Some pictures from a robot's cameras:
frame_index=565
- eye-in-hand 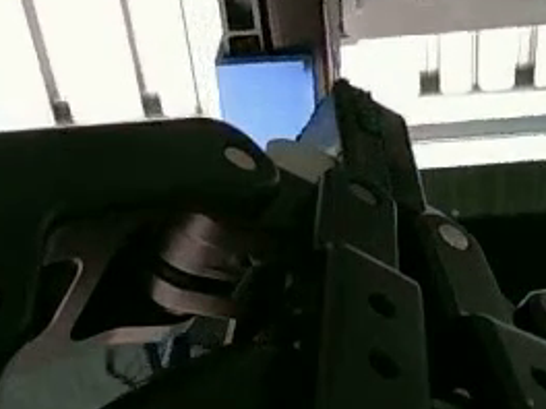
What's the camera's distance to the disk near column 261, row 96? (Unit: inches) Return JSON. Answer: {"value_in": 6.9}
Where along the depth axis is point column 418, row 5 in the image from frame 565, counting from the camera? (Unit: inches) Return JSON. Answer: {"value_in": 12.3}
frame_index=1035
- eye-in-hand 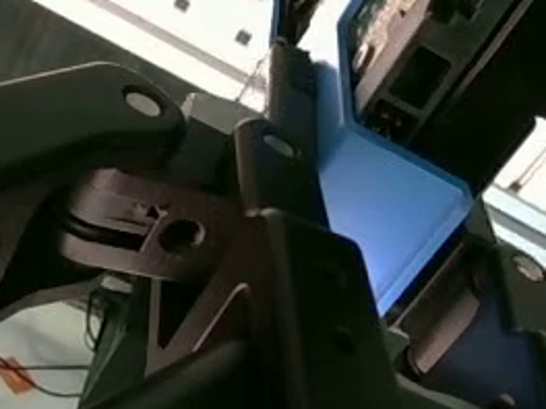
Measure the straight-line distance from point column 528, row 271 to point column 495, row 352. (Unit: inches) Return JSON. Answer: {"value_in": 0.8}
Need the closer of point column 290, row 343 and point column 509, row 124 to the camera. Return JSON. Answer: {"value": "point column 290, row 343"}
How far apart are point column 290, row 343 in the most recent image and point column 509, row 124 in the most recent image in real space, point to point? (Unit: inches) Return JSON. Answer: {"value_in": 2.6}
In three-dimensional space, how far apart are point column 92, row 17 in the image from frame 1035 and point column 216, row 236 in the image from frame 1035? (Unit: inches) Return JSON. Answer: {"value_in": 15.2}
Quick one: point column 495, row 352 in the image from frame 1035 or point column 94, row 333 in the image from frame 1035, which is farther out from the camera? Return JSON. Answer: {"value": "point column 94, row 333 in the image from frame 1035"}
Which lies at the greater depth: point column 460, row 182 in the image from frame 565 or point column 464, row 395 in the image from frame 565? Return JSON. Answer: {"value": "point column 460, row 182 in the image from frame 565"}
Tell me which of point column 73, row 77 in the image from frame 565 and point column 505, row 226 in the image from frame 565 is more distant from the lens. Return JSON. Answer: {"value": "point column 505, row 226 in the image from frame 565"}
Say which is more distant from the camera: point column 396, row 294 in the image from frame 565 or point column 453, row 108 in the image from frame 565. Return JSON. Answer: {"value": "point column 453, row 108 in the image from frame 565"}
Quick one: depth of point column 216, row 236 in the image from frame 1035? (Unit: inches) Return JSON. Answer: {"value_in": 4.4}
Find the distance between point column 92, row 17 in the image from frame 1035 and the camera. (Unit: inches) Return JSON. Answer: {"value_in": 18.4}
